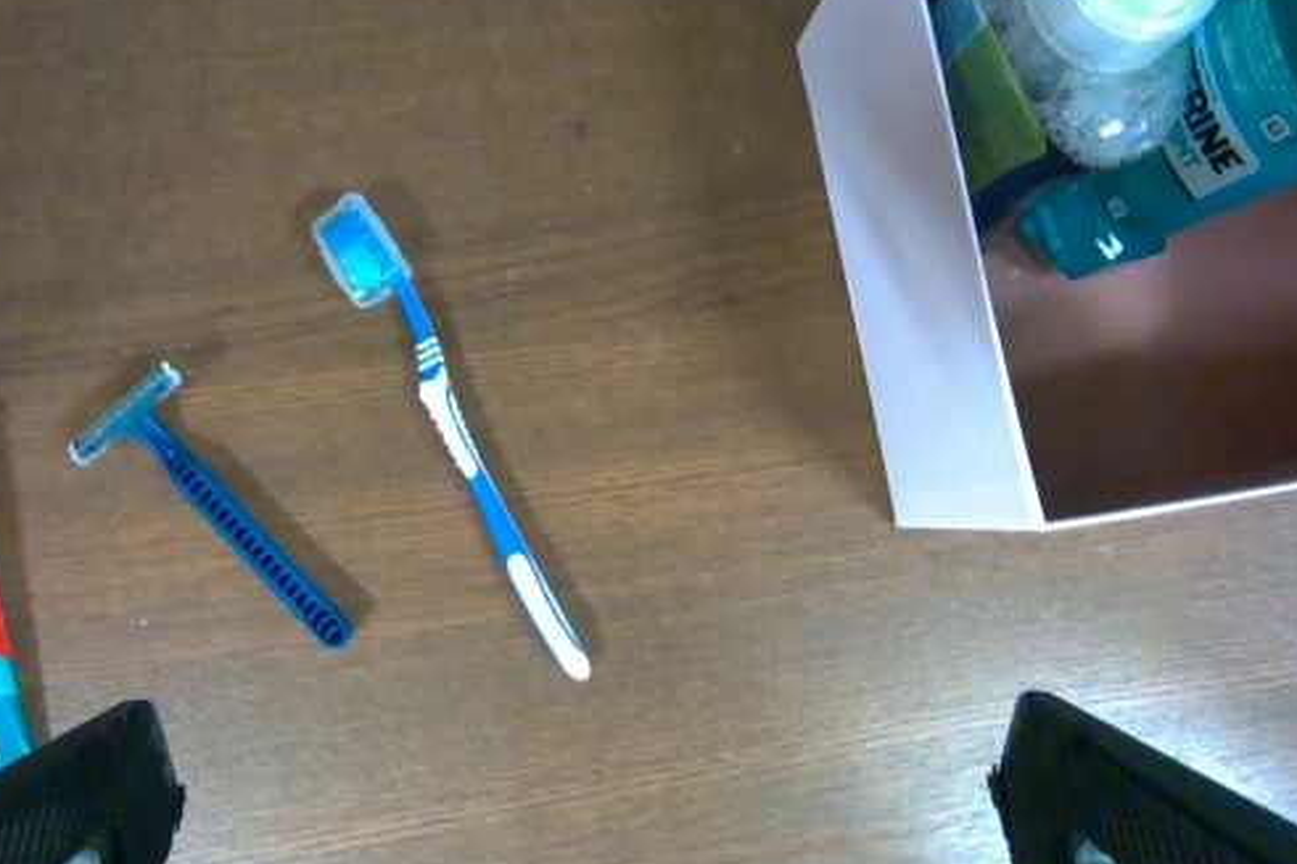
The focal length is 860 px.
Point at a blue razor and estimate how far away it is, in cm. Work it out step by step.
Position in the image: (130, 421)
Edge pixels: (116, 406), (327, 646)
Span in pixels = √((327 − 116)² + (646 − 406)²) = 320 px
Actual span ≈ 11.0 cm
Distance from the camera = focal length × actual span / span in pixels = 860 × 11.0 / 320 = 29.6 cm
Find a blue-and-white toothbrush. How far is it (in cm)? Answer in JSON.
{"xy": [355, 241], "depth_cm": 30.2}
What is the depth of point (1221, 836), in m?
0.064
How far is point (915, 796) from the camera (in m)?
0.309
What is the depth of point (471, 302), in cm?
31.6
